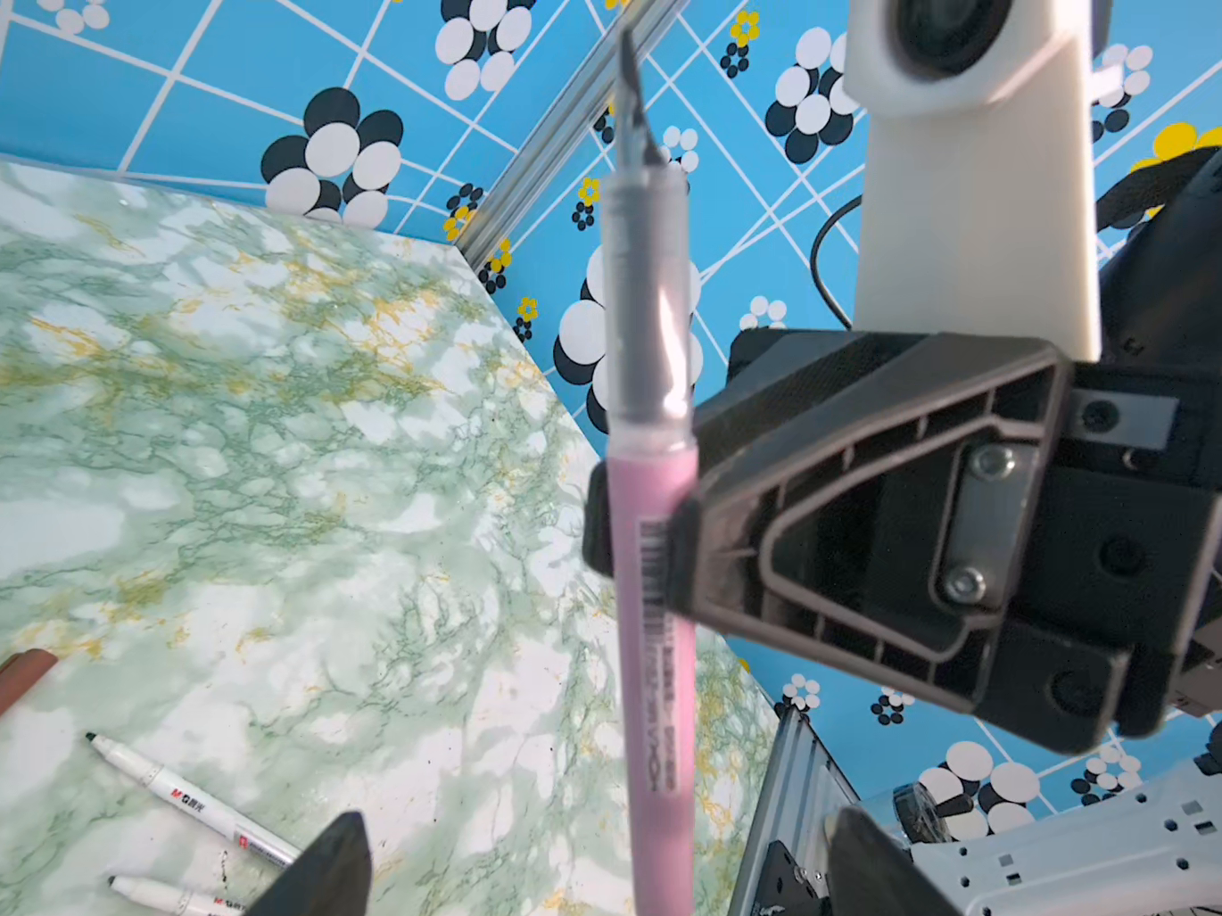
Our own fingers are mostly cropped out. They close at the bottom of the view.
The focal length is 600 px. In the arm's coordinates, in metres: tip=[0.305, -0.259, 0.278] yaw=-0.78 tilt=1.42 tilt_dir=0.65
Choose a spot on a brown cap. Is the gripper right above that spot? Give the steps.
Brown cap: pixel (21, 671)
Going straight down, the gripper lands at: (591, 842)
Gap right in the image ~ -0.097 m
Gap up in the image ~ 0.115 m
Image right, in the arm's axes = (cos(yaw), sin(yaw)) = (cos(-0.78), sin(-0.78)) = (0.711, -0.703)
Image up, in the arm's axes = (-sin(yaw), cos(yaw)) = (0.703, 0.711)
Move = gap right * image right + gap up * image up = -0.097 * (0.711, -0.703) + 0.115 * (0.703, 0.711) = (0.012, 0.150) m
New position = tip + move = (0.305, -0.259) + (0.012, 0.150) = (0.317, -0.109) m
Distance to move = sqrt(0.012**2 + 0.150**2) = 0.150 m
Lined up (within 0.02 m)? 0.150 >= 0.02, so no
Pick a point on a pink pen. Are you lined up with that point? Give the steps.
Pink pen: pixel (646, 213)
Going straight down, the gripper lands at: (591, 842)
Gap right in the image ~ -0.051 m (as if seen from straight overhead; perspective puts the point's pixel right of the landing spot)
Gap up in the image ~ 0.027 m
Image right, in the arm's axes = (cos(yaw), sin(yaw)) = (cos(-0.78), sin(-0.78)) = (0.711, -0.703)
Image up, in the arm's axes = (-sin(yaw), cos(yaw)) = (0.703, 0.711)
Move = gap right * image right + gap up * image up = -0.051 * (0.711, -0.703) + 0.027 * (0.703, 0.711) = (-0.017, 0.055) m
New position = tip + move = (0.305, -0.259) + (-0.017, 0.055) = (0.288, -0.204) m
Distance to move = sqrt((-0.017)**2 + 0.055**2) = 0.058 m
Lined up (within 0.02 m)? 0.058 >= 0.02, so no
